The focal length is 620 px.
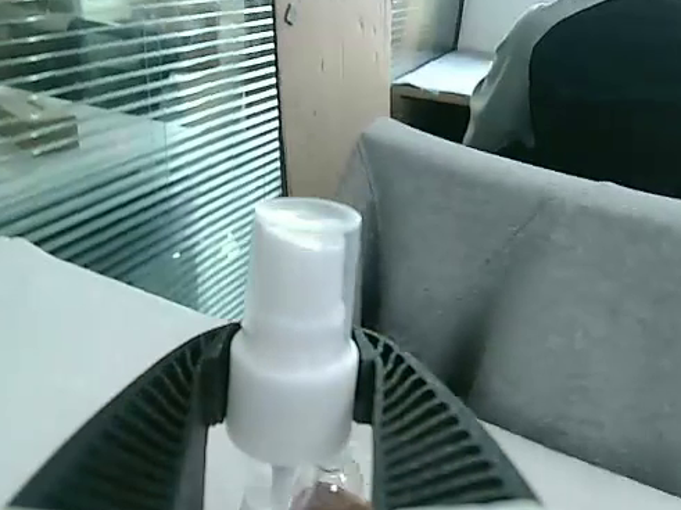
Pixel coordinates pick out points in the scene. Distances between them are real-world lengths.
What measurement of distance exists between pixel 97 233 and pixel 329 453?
93.3cm

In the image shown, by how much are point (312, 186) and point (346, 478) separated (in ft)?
3.73

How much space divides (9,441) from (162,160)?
0.66 m

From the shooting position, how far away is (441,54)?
2099 mm

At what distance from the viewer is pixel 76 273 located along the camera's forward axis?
705 millimetres

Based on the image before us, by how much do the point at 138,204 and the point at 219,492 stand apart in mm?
689

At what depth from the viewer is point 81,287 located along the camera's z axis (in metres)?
0.68

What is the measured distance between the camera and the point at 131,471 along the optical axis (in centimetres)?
8.9

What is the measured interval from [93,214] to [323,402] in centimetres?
92.4

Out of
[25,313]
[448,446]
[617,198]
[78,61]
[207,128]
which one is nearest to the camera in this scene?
[448,446]

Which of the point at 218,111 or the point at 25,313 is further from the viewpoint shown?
the point at 218,111

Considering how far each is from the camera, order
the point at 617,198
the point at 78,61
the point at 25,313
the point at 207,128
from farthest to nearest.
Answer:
1. the point at 207,128
2. the point at 78,61
3. the point at 25,313
4. the point at 617,198

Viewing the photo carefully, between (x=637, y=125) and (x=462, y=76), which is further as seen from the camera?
(x=462, y=76)

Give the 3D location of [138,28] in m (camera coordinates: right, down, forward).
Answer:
(-0.311, -0.349, 0.945)

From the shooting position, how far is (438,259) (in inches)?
21.98

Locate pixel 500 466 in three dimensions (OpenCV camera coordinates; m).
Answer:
(0.023, 0.031, 0.093)

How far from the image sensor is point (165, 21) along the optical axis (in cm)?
98.9

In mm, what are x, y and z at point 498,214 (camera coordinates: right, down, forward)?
(126, -33, 507)

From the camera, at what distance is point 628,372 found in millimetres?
484

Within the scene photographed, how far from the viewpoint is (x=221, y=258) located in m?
1.28

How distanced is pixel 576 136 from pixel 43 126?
726 millimetres

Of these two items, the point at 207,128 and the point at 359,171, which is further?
the point at 207,128

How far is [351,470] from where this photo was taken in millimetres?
345
